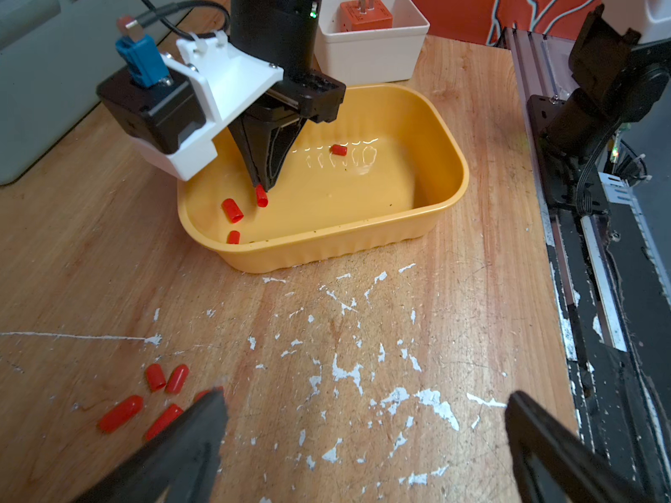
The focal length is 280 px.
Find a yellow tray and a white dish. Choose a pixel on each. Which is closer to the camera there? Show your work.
Yellow tray: pixel (323, 251), depth ≈ 25.1 cm
White dish: pixel (373, 62), depth ≈ 39.0 cm
Depths: 25.1 < 39.0
Closer to the camera: yellow tray
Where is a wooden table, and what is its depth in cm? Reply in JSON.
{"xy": [63, 261], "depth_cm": 25.0}
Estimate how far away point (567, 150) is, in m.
0.358
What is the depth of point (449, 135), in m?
0.278
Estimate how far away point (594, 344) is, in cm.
25.9
